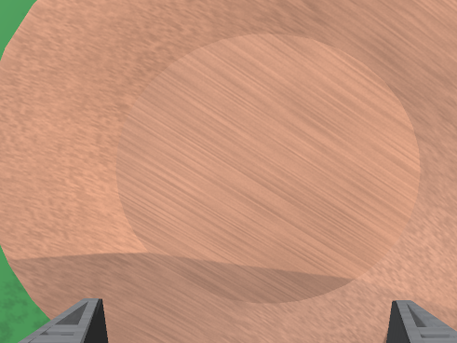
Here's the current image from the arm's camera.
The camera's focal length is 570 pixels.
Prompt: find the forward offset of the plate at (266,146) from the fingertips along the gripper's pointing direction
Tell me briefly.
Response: The plate is 0.107 m ahead.

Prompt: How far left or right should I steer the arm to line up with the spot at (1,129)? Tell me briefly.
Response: About 0.089 m to the left, I think.

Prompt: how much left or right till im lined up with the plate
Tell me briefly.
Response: 0.008 m to the right, more or less.

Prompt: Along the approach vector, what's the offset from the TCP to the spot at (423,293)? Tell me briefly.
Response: 0.096 m ahead.

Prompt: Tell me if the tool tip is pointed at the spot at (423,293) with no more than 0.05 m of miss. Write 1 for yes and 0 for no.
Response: 0

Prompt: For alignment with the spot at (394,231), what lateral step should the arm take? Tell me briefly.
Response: I'd say 0.062 m to the right.

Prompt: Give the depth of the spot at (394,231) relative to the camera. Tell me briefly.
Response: Its depth is about 0.238 m.

